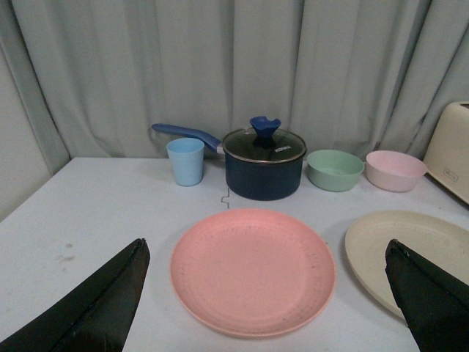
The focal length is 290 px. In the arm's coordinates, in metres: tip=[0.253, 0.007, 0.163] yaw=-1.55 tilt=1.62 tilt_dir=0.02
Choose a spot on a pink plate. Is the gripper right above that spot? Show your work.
Pink plate: at (253, 270)
Where the gripper would land: below the image
Offset right in the image ≈ 0.024 m
Offset up in the image ≈ 0.242 m
Image right, in the arm's axes = (cos(yaw), sin(yaw)) = (cos(-1.55), sin(-1.55)) = (0.021, -1.000)
Image up, in the arm's axes = (-sin(yaw), cos(yaw)) = (1.000, 0.021)
Move = offset right × image right + offset up × image up = 0.024 × (0.021, -1.000) + 0.242 × (1.000, 0.021) = (0.243, -0.019) m
Goal = tip + move = (0.253, 0.007) + (0.243, -0.019) = (0.496, -0.012) m
Length of the move = √(0.243² + (-0.019)²) = 0.244 m
Lined up (within 0.02 m)? 0.244 ≥ 0.02, so no
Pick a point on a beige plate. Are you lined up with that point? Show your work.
Beige plate: at (370, 246)
Where the gripper would land: below the image
Offset right in the image ≈ 0.209 m
Offset up in the image ≈ 0.276 m
Image right, in the arm's axes = (cos(yaw), sin(yaw)) = (cos(-1.55), sin(-1.55)) = (0.021, -1.000)
Image up, in the arm's axes = (-sin(yaw), cos(yaw)) = (1.000, 0.021)
Move = offset right × image right + offset up × image up = 0.209 × (0.021, -1.000) + 0.276 × (1.000, 0.021) = (0.280, -0.203) m
Goal = tip + move = (0.253, 0.007) + (0.280, -0.203) = (0.533, -0.196) m
Length of the move = √(0.280² + (-0.203)²) = 0.346 m
Lined up (within 0.02 m)? 0.346 ≥ 0.02, so no
